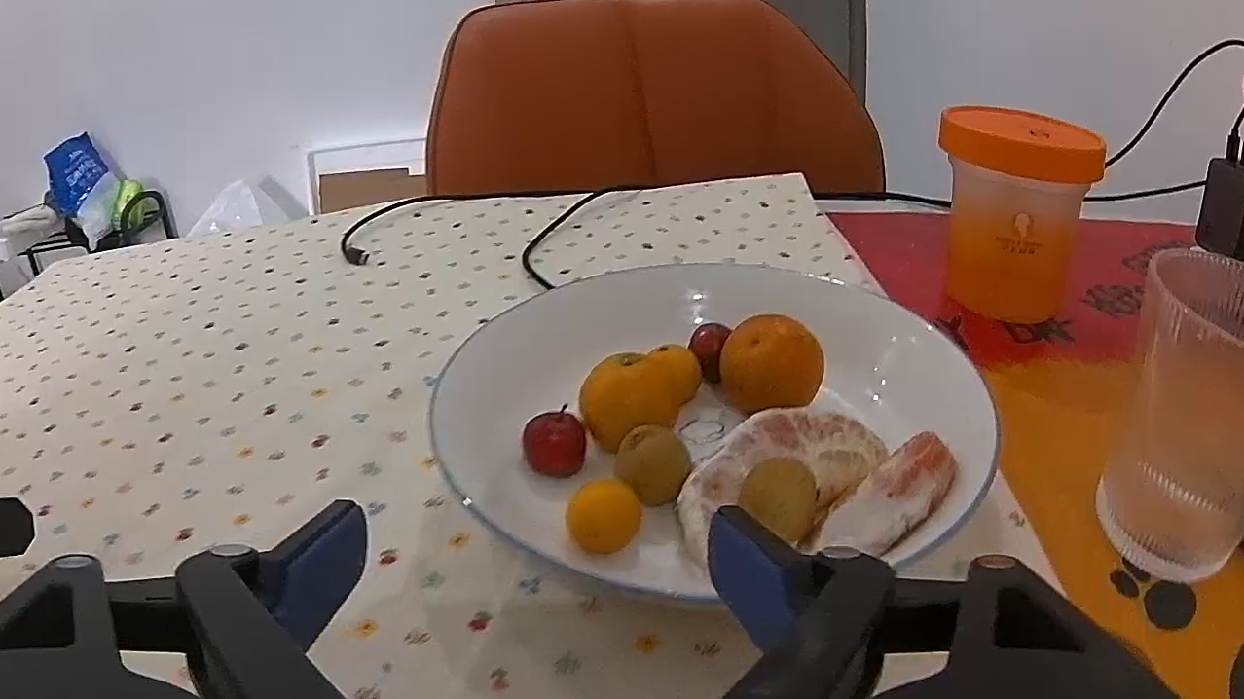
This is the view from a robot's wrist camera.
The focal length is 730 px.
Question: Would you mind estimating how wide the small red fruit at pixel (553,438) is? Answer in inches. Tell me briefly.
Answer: 0.9 inches or so.

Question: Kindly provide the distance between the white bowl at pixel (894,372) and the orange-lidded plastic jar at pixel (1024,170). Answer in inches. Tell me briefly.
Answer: Around 5.7 inches, point to point.

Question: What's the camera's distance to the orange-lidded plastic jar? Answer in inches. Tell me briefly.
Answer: It's 11.9 inches away.

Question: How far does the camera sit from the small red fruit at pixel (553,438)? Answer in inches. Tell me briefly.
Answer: 10.3 inches.

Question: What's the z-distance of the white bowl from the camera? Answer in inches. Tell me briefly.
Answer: 10.8 inches or so.

